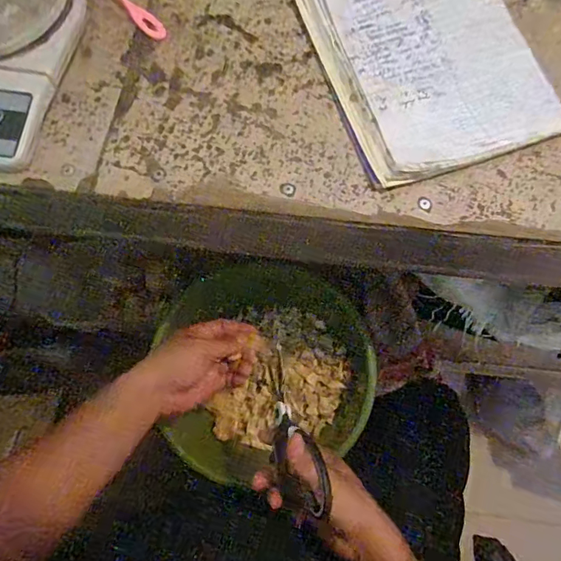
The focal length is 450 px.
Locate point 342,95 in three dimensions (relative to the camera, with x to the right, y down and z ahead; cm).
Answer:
(5.2, -15.3, 37.1)

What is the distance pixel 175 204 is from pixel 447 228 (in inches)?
8.16

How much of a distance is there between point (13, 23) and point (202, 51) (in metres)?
0.151

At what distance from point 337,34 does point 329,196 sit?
149mm

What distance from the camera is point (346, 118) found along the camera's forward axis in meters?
0.366

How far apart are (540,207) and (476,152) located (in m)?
0.063

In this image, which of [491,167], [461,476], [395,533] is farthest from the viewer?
[461,476]

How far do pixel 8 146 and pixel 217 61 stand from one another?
0.182 meters

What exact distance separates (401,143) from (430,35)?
110 millimetres

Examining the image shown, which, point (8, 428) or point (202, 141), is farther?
point (8, 428)

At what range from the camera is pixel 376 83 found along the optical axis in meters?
0.365

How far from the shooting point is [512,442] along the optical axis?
0.978m

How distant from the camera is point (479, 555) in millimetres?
931

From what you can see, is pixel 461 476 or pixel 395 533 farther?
pixel 461 476

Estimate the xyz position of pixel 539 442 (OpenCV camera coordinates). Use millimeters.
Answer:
(560, 351, 937)

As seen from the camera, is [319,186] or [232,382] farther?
[232,382]

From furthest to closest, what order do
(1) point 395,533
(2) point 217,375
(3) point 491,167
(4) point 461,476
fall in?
(4) point 461,476 > (2) point 217,375 > (1) point 395,533 > (3) point 491,167

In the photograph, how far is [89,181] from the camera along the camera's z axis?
0.356 m

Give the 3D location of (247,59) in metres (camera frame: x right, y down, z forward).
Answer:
(-0.028, -0.191, 0.392)

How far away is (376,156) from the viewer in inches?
13.61

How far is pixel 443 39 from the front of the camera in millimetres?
374

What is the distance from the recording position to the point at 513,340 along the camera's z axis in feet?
1.724

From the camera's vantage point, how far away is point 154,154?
360 millimetres
